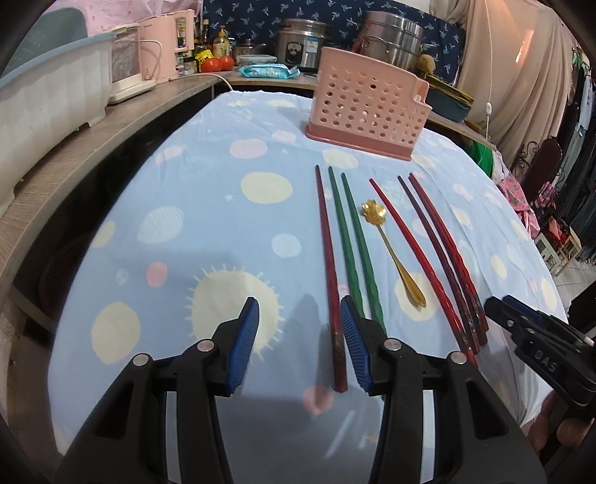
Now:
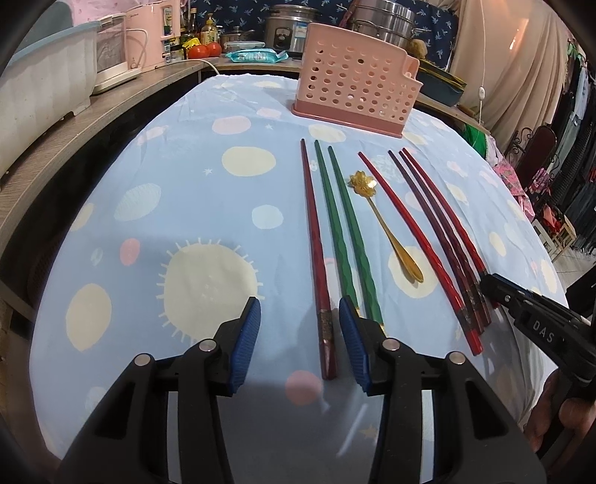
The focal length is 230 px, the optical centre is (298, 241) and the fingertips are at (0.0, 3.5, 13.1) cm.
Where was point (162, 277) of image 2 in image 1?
[190, 300]
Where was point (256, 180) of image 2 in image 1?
[275, 207]
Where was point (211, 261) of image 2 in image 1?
[236, 287]
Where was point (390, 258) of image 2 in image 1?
[397, 284]
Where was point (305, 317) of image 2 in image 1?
[321, 339]
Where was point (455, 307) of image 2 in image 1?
[454, 329]
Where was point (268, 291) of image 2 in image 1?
[288, 315]
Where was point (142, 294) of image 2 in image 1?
[171, 315]
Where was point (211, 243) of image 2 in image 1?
[236, 270]
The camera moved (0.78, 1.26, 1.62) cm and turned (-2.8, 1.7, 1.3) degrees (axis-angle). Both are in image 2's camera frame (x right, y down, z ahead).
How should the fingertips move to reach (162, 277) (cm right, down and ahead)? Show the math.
Same point in image 1: (190, 300)
Lens distortion: too large to triangulate
Depth ~ 12.6 cm
Right of the camera ~ -8.6 cm
Down from the camera ~ 2.3 cm
Offset = (right, down, depth) - fingertips = (-8.6, 2.3, 12.6) - (0.0, 3.5, 13.1) = (-8.6, -1.2, -0.5) cm
Would closing now pinch that exact spot? no
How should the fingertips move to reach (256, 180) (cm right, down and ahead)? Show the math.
Same point in image 1: (275, 207)
Lens distortion: too large to triangulate
Depth ~ 19.4 cm
Right of the camera ~ -3.7 cm
Down from the camera ~ -5.4 cm
Offset = (right, down, depth) - fingertips = (-3.7, -5.4, 19.4) - (0.0, 3.5, 13.1) = (-3.7, -8.9, 6.3) cm
Would closing now pinch that exact spot? no
